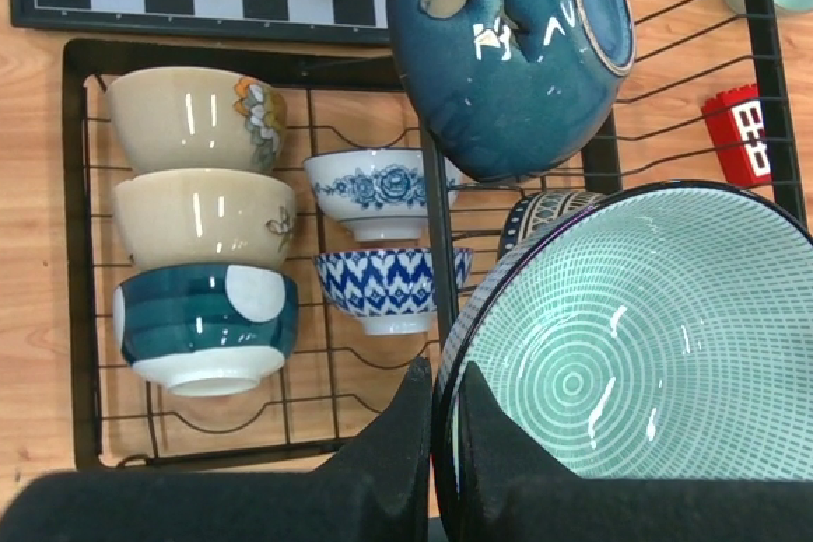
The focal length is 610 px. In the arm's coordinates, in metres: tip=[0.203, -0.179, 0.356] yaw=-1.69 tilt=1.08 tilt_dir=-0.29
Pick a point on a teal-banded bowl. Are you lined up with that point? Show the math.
Teal-banded bowl: pixel (204, 317)
Going straight down, the gripper lands at: (314, 395)
Error right in the image ≈ -0.075 m
Error up in the image ≈ 0.040 m
Image right, in the arm's axes = (cos(yaw), sin(yaw)) = (cos(-1.69), sin(-1.69)) = (-0.119, -0.993)
Image up, in the arm's axes = (-sin(yaw), cos(yaw)) = (0.993, -0.119)
Move = error right * image right + error up * image up = -0.075 * (-0.119, -0.993) + 0.040 * (0.993, -0.119) = (0.049, 0.070) m
Target = tip + move = (0.203, -0.179) + (0.049, 0.070) = (0.252, -0.109) m
Distance to move = sqrt(0.049^2 + 0.070^2) = 0.085 m
Lined up (within 0.02 m)? 0.085 >= 0.02, so no
